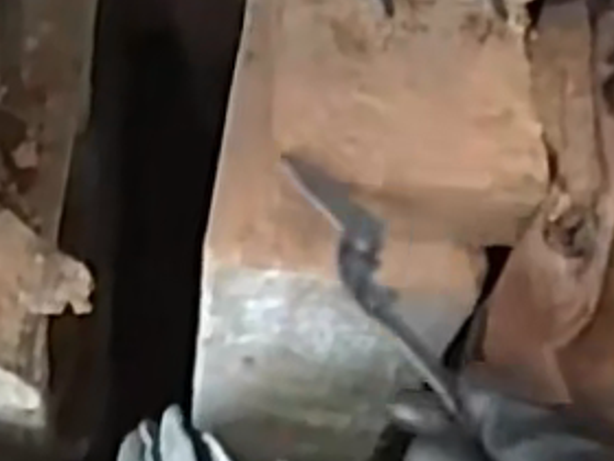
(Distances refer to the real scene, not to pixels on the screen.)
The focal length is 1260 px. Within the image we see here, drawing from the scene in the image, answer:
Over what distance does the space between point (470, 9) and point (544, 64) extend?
0.133ft

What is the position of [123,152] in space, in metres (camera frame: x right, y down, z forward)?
(-0.134, -0.057, 0.916)

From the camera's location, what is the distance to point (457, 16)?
55.5 centimetres

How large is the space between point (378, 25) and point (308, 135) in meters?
0.064

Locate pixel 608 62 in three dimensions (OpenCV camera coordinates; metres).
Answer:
(0.131, -0.073, 0.553)

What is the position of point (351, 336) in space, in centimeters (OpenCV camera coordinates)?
(2.1, 5.1, 61.5)

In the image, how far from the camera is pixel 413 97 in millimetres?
539

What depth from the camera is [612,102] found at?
1.777 feet

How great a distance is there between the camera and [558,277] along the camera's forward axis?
525 millimetres

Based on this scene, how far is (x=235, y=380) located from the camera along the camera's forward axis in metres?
0.671

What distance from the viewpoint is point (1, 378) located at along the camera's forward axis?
2.110 ft

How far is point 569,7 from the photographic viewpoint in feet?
1.849

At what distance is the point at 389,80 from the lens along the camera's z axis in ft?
1.773

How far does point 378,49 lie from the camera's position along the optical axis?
548 mm

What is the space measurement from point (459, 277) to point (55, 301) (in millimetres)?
194
